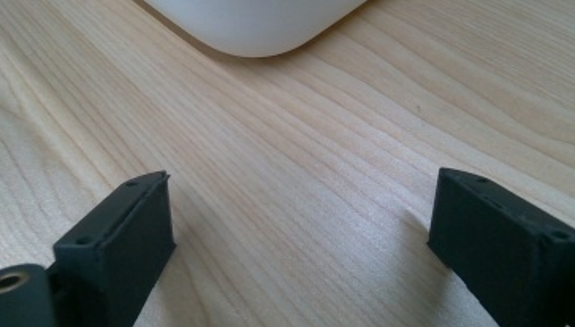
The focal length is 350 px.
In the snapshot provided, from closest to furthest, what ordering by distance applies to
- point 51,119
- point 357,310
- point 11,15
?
1. point 357,310
2. point 51,119
3. point 11,15

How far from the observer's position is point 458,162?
0.12 meters

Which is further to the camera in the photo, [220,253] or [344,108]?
[344,108]

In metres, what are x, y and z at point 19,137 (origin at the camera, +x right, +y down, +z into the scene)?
(-0.094, -0.009, 0.116)

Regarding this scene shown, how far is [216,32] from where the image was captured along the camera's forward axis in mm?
124

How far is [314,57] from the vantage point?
5.48 inches

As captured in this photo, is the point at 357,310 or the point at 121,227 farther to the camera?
the point at 357,310

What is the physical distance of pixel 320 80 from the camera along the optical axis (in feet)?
0.44

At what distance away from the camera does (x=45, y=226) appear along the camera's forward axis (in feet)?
0.33

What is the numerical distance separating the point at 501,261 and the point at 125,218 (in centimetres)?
7.2

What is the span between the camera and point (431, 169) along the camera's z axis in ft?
0.38

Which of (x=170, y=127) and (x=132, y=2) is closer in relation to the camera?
(x=170, y=127)

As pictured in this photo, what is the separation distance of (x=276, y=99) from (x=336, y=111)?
0.02 metres

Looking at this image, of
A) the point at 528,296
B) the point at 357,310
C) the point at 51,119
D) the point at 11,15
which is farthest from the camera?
the point at 11,15

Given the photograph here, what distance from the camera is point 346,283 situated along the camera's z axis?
0.320 ft

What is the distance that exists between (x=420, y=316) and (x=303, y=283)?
0.107 feet

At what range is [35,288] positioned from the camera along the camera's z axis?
0.168ft

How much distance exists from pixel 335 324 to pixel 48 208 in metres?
0.09

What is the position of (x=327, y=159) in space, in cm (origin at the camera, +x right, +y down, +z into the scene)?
(1.3, -0.1, 11.7)

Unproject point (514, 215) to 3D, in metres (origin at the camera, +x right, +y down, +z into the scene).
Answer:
(0.042, 0.009, 0.065)

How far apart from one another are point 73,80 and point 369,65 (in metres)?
0.12

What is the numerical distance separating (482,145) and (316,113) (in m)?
0.06

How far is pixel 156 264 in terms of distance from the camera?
3.02 inches
